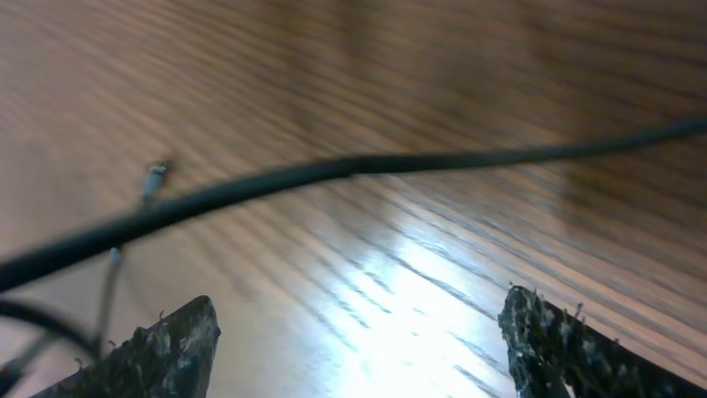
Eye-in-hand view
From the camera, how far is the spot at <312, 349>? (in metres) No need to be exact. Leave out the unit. 0.18
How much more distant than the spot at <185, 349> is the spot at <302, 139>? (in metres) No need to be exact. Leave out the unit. 0.08
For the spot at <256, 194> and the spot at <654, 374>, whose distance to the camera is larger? spot at <256, 194>
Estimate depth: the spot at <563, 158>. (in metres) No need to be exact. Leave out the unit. 0.12
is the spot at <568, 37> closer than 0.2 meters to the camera yes
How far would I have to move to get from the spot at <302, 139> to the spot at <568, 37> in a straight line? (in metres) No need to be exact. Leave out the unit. 0.11
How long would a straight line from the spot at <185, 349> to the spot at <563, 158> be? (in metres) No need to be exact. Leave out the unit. 0.12
